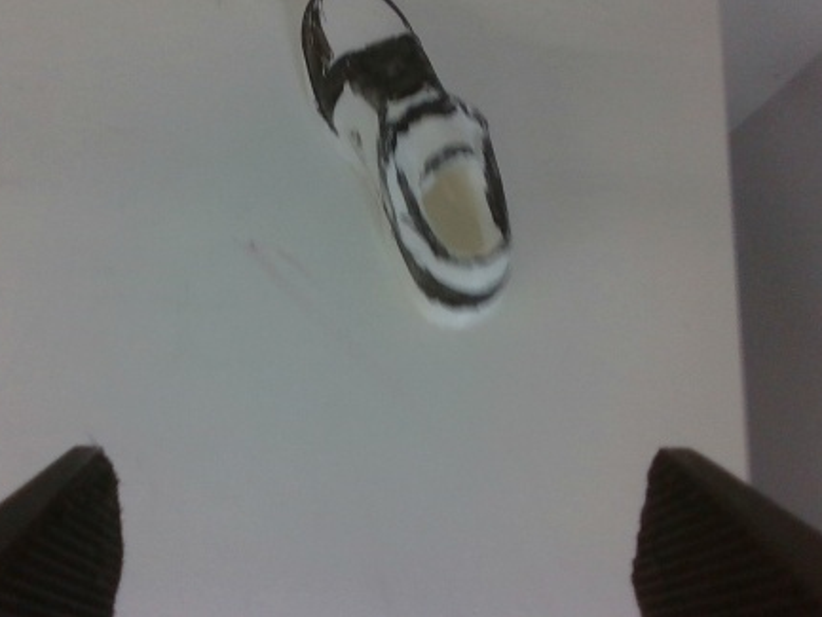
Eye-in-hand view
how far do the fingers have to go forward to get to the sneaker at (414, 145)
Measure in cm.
23.3 cm in the pointing direction.
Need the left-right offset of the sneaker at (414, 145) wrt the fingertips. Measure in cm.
From here, 2.3 cm to the right.
